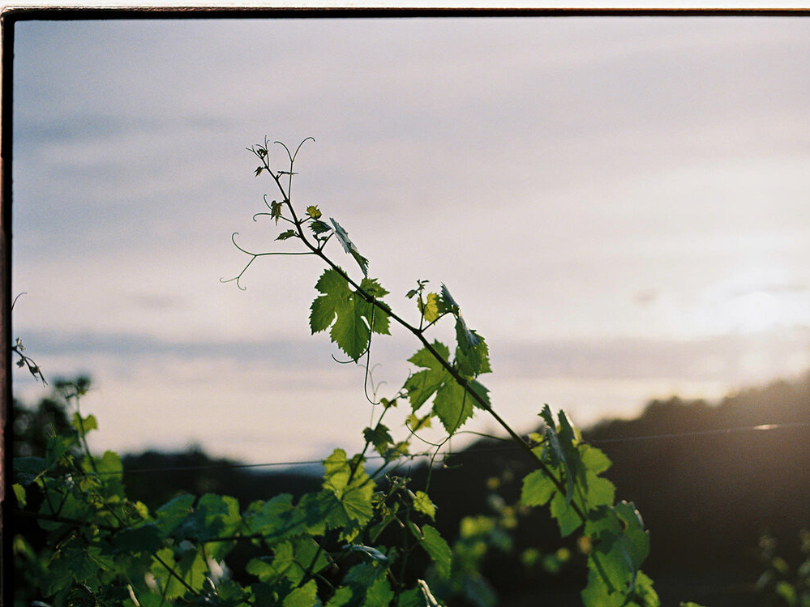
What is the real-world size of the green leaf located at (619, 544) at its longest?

0.12 meters

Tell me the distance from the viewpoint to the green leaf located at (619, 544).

1.34 meters

